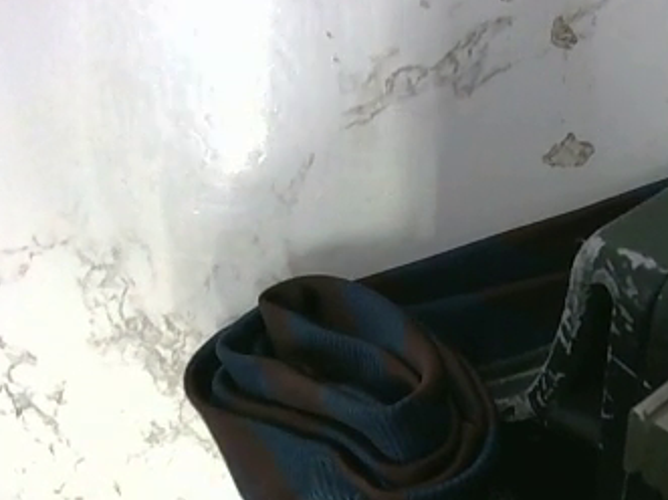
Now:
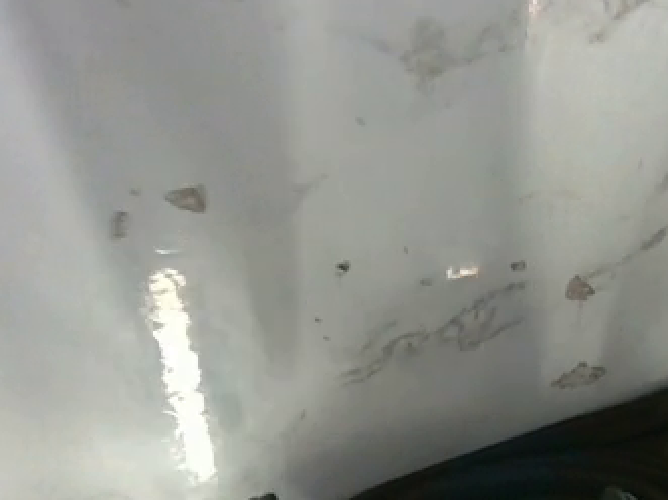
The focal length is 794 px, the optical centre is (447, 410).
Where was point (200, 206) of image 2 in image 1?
out of view
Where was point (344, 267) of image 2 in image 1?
out of view
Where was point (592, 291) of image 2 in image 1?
[574, 38]
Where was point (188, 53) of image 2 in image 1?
out of view
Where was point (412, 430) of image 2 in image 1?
[411, 199]
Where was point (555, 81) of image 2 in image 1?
out of view
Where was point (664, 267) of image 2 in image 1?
[641, 16]
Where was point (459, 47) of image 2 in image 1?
out of view
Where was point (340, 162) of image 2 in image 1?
out of view
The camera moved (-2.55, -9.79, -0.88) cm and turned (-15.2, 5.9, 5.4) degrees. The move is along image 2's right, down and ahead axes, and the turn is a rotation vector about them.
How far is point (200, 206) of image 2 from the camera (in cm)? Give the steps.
Same point in image 1: out of view, so can't triangulate
Depth ≈ 12.1 cm
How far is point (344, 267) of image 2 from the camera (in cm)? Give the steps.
Same point in image 1: out of view, so can't triangulate
Depth ≈ 13.4 cm
